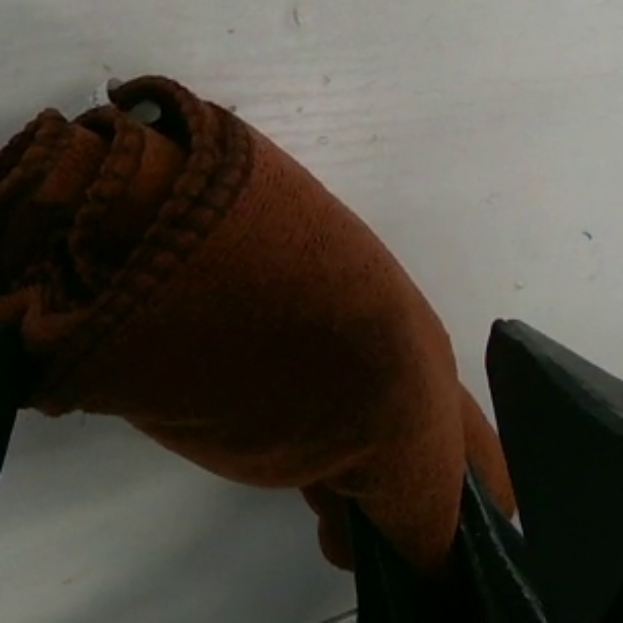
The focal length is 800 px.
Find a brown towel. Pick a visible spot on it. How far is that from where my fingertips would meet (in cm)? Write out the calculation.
Where the fingertips would meet: at (256, 331), depth ≈ 14.8 cm
Brown towel: at (194, 294), depth ≈ 13.4 cm
Forward = object depth − fingertip depth = 13.4 − 14.8 = -1.4 cm
Right of the fingertips ≈ -1.0 cm
Down from the fingertips ≈ -0.9 cm
Total distance = √(forward² + right² + down²) = √((-1.4)² + (-1.0)² + (-0.9)²) = 1.9 cm
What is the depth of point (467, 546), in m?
0.181
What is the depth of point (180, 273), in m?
0.133
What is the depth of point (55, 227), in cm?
14.2
